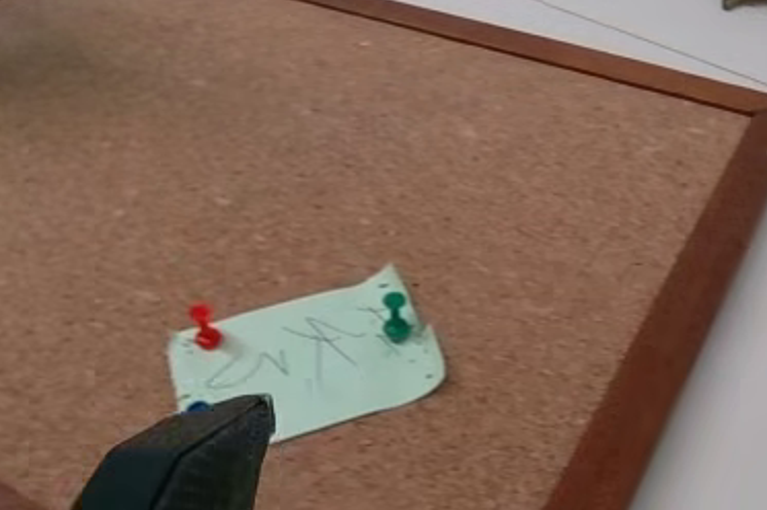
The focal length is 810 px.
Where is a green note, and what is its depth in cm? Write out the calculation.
Location: (327, 365)
Endpoints: (177, 403), (428, 325)
Size in pixels = sqrt((428 - 177)^2 + (403 - 325)^2) = 263 px
True size: about 7.6 cm
Depth = focal length * true size / size in pixels = 810 * 7.6 / 263 = 23.4 cm
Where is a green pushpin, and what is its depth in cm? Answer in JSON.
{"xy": [397, 330], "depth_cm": 24.0}
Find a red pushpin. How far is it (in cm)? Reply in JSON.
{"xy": [210, 336], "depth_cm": 24.1}
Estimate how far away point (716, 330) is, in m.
0.25
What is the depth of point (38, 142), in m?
0.32
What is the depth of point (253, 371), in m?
0.23
